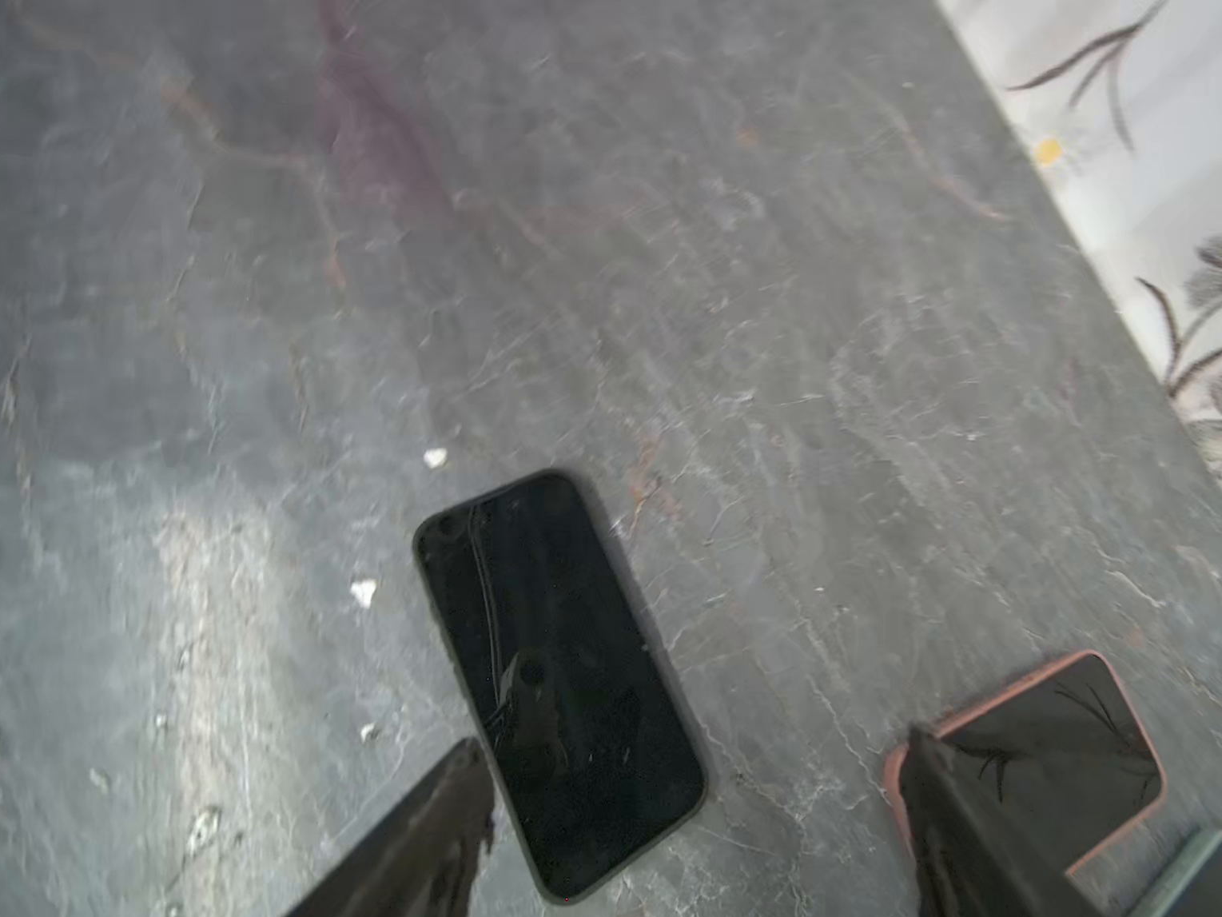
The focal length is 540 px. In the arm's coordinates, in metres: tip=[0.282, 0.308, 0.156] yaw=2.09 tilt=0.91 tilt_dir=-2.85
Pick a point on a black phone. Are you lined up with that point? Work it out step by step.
Black phone: at (1208, 914)
Spot straight below the gripper: (589, 736)
Offset right in the image ~ 0.299 m
Offset up in the image ~ -0.079 m
Image right, in the arm's axes = (cos(yaw), sin(yaw)) = (cos(2.09), sin(2.09)) = (-0.496, 0.868)
Image up, in the arm's axes = (-sin(yaw), cos(yaw)) = (-0.868, -0.496)
Move = offset right * image right + offset up * image up = 0.299 * (-0.496, 0.868) + (-0.079) * (-0.868, -0.496) = (-0.080, 0.299) m
Goal = tip + move = (0.282, 0.308) + (-0.080, 0.299) = (0.202, 0.607) m
Length of the move = sqrt((-0.080)**2 + 0.299**2) = 0.310 m
Lined up (within 0.02 m)? 0.310 >= 0.02, so no
